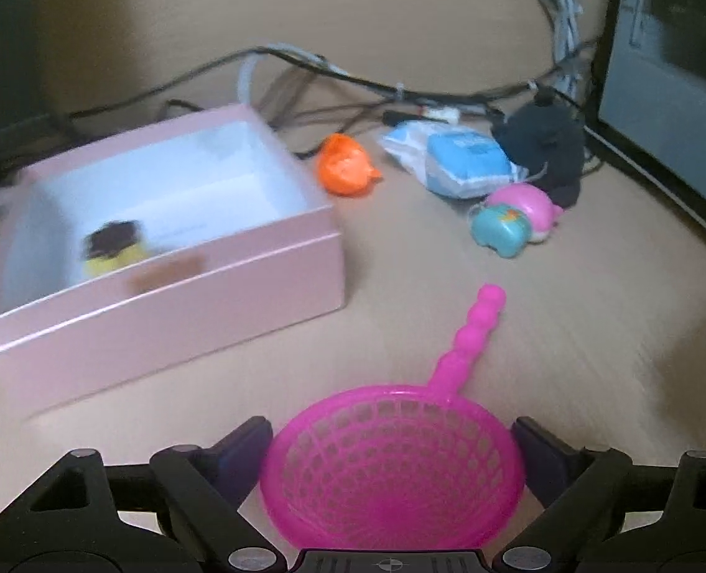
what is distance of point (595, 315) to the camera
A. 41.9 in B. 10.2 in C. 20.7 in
B.

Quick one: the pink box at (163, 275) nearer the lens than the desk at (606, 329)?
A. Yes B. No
A.

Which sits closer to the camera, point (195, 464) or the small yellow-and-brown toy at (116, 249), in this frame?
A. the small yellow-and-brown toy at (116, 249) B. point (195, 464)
B.

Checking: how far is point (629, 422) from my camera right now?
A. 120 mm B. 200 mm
B.

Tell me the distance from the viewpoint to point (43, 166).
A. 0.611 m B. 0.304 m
B.

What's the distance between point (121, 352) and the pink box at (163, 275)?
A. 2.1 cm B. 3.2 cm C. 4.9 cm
C.

